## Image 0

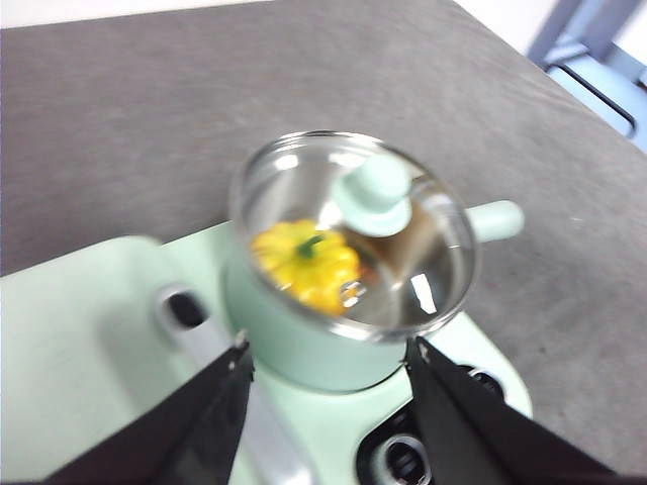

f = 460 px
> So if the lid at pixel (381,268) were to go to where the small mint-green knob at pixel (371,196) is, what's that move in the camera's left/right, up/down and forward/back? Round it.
left by 2 centimeters, up by 5 centimeters, back by 12 centimeters
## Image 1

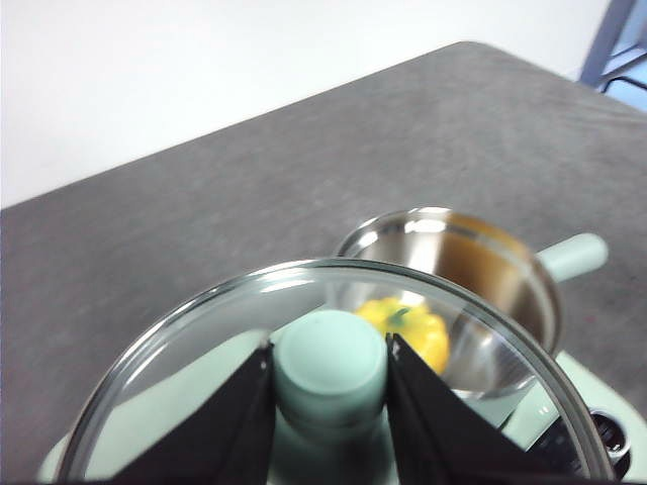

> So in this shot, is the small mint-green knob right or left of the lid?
right
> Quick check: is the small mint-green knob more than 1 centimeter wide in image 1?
yes
